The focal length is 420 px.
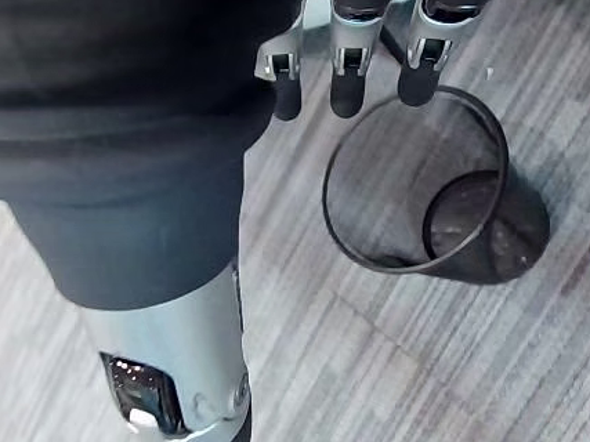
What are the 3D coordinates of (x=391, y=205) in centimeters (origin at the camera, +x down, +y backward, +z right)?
(-2.9, -72.0, 16.6)

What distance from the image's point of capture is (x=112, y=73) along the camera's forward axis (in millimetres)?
67

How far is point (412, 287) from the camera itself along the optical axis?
28.08 inches

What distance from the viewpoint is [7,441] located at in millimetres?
1511

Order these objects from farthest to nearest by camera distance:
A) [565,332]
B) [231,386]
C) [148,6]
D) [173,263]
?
[565,332] > [231,386] > [173,263] > [148,6]

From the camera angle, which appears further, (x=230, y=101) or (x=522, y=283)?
(x=522, y=283)

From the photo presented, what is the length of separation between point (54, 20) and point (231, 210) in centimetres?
6.0

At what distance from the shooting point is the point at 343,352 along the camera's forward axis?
0.758 meters

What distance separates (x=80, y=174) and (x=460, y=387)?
0.667 metres

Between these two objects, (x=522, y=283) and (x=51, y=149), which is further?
(x=522, y=283)

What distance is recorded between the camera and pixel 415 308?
27.52 inches

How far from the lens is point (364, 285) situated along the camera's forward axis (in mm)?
767

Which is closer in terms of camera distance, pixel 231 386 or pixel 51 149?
pixel 51 149

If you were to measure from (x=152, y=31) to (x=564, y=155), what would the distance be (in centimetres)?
69.3

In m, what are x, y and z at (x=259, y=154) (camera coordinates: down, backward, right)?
(-0.176, -1.067, -0.093)

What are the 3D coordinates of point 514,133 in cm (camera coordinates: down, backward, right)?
(-14.1, -66.6, 35.0)

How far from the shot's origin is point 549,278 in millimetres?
592

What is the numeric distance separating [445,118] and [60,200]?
701 millimetres

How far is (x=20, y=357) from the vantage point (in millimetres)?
1655

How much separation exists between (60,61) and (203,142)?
0.091ft

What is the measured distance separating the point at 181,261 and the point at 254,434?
82.3 cm

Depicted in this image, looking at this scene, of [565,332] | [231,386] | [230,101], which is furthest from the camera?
[565,332]

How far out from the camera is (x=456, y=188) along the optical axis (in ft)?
2.060
